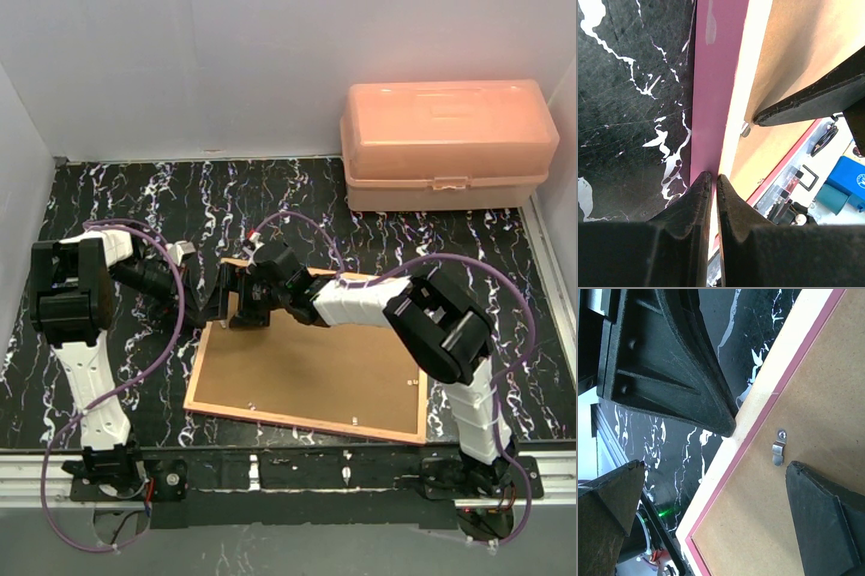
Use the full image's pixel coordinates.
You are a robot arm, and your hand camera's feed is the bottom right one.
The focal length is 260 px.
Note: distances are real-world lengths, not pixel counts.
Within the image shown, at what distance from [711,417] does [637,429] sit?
249 millimetres

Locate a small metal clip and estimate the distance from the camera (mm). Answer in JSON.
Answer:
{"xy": [777, 448], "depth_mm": 161}

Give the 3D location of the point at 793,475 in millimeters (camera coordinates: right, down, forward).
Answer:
(37, 22, 133)

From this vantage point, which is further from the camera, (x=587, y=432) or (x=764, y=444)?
(x=587, y=432)

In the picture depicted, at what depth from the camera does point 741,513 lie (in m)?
0.203

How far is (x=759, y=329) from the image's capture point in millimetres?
170

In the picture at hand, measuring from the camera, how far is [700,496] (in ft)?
0.777

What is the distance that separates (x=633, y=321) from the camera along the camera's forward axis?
137 millimetres

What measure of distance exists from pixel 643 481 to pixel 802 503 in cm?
8.6

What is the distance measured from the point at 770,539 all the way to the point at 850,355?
0.433ft

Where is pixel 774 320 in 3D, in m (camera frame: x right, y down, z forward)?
(0.033, -0.069, 0.159)

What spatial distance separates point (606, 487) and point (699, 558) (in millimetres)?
200

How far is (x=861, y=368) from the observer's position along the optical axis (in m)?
0.115

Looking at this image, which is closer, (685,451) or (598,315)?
(598,315)

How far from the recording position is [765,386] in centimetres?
15.4

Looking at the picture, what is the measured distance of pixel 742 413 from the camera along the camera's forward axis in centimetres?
17.2

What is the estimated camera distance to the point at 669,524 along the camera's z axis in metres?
0.358

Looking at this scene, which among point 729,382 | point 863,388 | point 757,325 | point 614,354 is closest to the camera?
point 863,388
